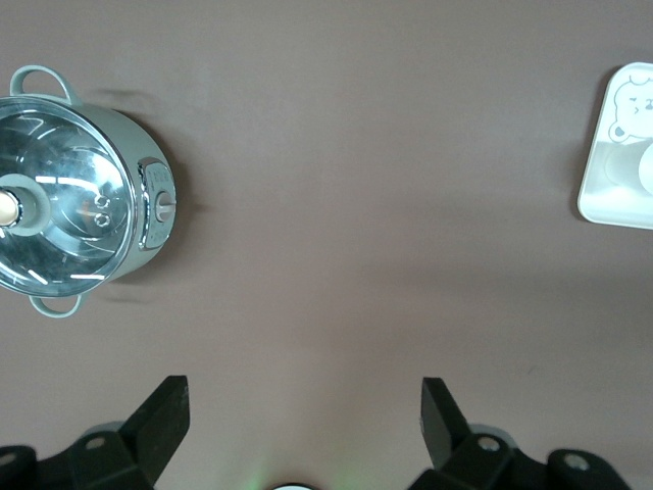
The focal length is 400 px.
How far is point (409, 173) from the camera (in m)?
0.58
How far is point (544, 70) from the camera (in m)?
0.55
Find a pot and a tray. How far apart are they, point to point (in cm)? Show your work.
Pot: at (76, 210), depth: about 55.1 cm
Tray: at (602, 174), depth: about 56.6 cm
Offset across the image: about 75.3 cm
Depth offset = 56.6 - 55.1 = 1.5 cm
Total distance = sqrt(offset across the image^2 + depth offset^2) = sqrt(75.3^2 + 1.5^2) = 75.3 cm
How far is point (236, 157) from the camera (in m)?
0.59
